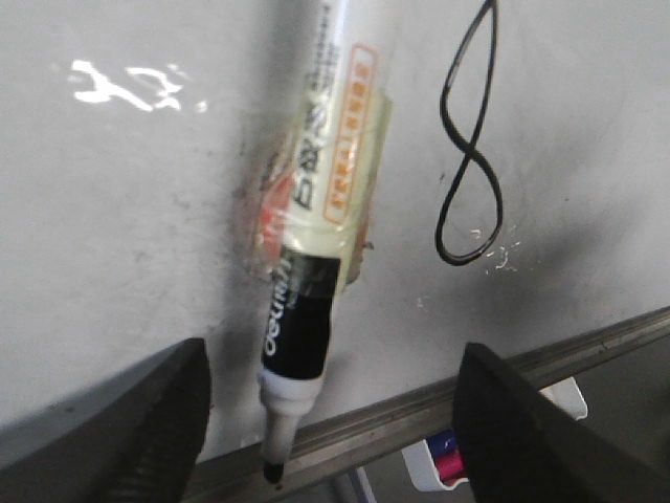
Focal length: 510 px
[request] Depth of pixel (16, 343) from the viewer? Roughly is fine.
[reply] 10 centimeters.
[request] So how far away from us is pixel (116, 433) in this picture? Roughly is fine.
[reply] 7 centimeters.
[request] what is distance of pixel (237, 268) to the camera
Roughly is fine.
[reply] 13 centimeters.
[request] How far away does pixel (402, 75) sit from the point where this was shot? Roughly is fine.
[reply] 14 centimeters.
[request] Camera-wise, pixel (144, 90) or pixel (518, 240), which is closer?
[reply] Pixel (144, 90).
